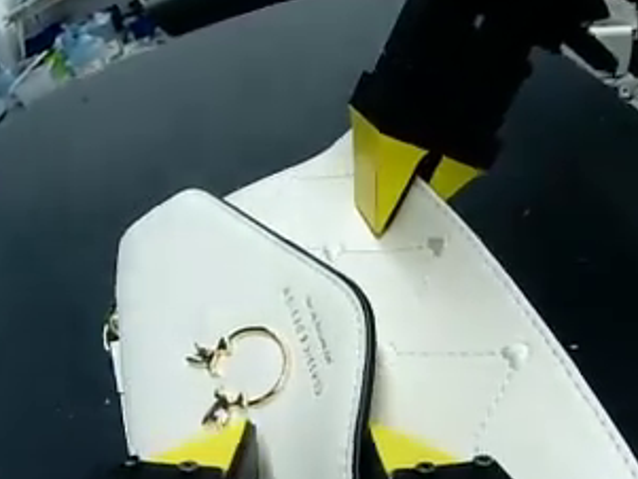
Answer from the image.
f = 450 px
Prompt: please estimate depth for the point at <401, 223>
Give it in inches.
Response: 6.5 inches.

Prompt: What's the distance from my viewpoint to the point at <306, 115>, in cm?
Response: 33.2 centimeters.

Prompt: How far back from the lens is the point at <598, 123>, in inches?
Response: 10.2 inches.

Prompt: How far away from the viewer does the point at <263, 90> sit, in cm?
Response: 38.1 centimeters.

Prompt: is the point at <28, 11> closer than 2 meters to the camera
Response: No.

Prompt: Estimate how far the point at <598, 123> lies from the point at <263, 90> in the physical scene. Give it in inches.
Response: 10.8 inches.

